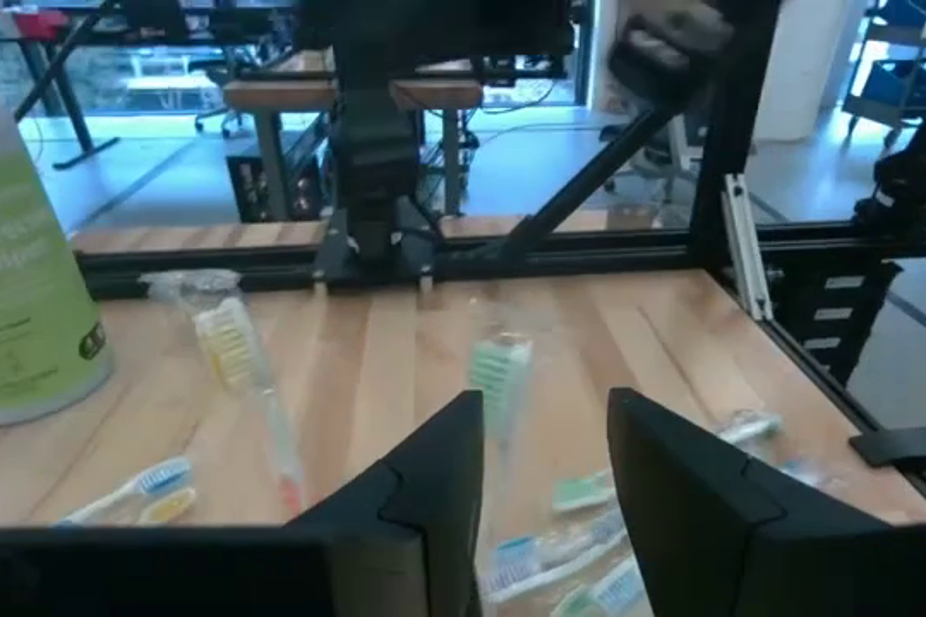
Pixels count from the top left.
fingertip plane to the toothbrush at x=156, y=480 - 18.7 cm
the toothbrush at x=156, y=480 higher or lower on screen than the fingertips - lower
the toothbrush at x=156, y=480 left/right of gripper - left
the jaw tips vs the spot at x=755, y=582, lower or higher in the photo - higher
